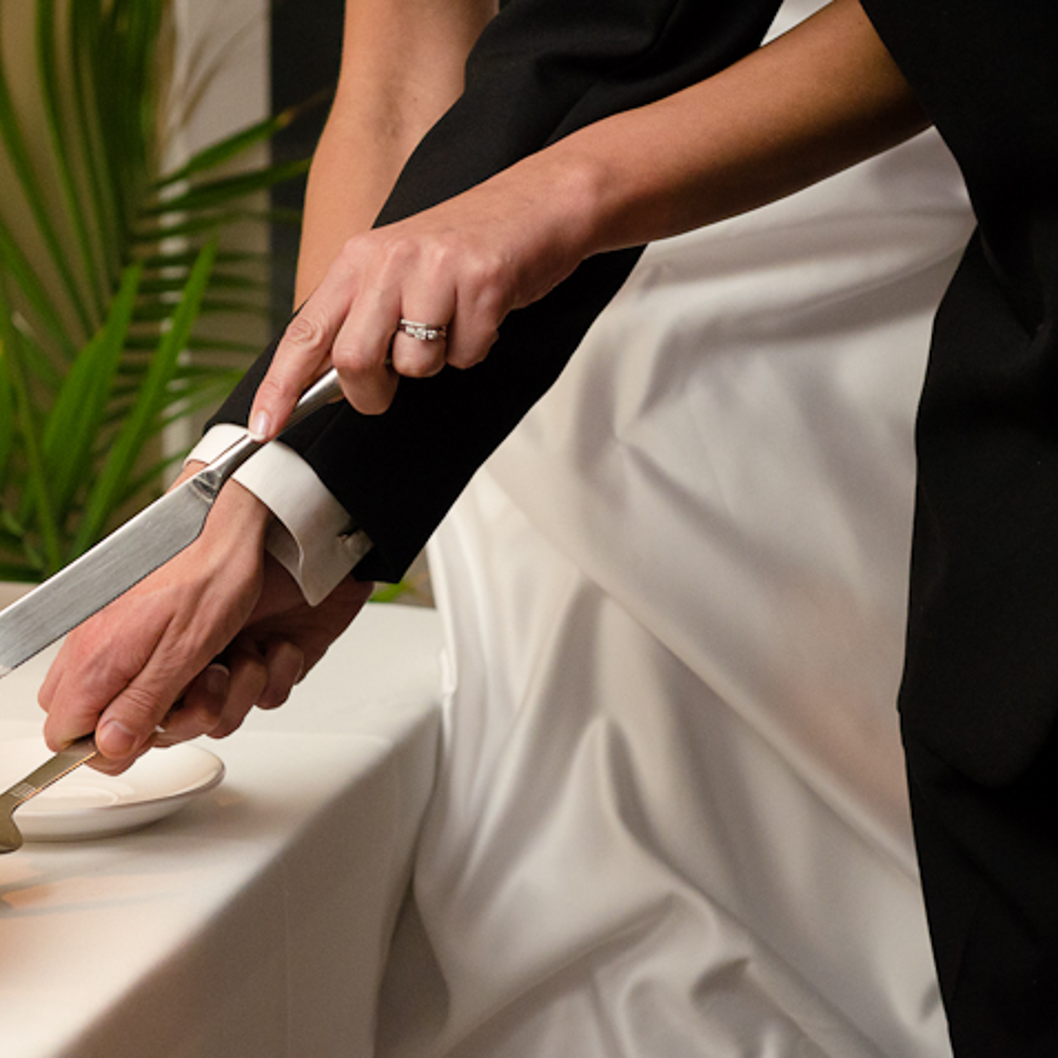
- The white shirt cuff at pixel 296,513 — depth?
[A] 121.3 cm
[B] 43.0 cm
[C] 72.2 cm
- [A] 121.3 cm
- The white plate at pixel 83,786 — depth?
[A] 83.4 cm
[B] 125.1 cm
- [B] 125.1 cm
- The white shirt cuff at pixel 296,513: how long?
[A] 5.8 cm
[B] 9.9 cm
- [B] 9.9 cm
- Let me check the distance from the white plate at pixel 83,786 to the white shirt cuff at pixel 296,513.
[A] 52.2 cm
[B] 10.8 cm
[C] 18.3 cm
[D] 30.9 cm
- [C] 18.3 cm
